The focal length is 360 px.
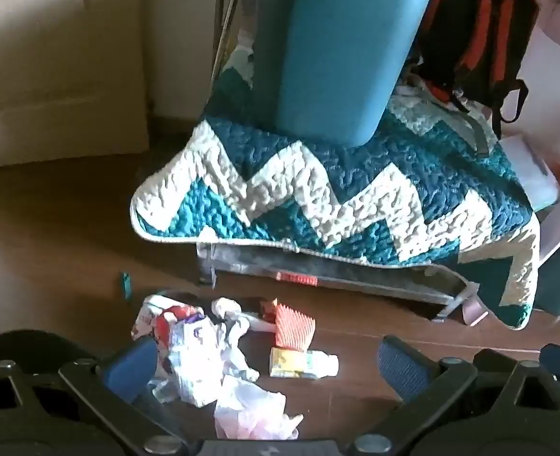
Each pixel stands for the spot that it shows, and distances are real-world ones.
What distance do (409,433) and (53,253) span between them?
3.085ft

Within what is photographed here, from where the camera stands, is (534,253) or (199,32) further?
(199,32)

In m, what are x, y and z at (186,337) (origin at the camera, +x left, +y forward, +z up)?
(0.163, 0.586, -0.190)

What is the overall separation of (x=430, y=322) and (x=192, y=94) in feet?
3.00

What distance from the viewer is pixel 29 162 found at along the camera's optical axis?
0.96 metres

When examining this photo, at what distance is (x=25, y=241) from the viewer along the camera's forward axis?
0.78m

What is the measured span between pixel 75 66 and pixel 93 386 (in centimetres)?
98.2

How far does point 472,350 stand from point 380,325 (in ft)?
0.89

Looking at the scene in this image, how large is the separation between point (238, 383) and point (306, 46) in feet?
1.90

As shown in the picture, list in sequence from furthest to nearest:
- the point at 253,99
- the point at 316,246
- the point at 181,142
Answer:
the point at 181,142 → the point at 316,246 → the point at 253,99

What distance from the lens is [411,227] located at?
1.810 feet

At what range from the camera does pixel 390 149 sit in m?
0.56

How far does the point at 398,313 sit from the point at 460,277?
198 millimetres

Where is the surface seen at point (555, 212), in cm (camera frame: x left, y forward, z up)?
(-54.3, 54.8, 4.1)

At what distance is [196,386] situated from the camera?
58.1cm

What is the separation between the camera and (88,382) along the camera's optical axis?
0.243ft

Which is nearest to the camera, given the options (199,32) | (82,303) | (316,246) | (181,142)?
(316,246)

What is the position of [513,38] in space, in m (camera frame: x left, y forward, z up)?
(-0.556, 0.623, 0.460)

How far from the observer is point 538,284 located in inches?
32.66

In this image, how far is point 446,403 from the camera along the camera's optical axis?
0.07 metres

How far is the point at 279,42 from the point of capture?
419 mm

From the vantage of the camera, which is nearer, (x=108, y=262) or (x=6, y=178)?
(x=108, y=262)

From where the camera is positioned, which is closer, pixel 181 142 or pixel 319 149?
pixel 319 149
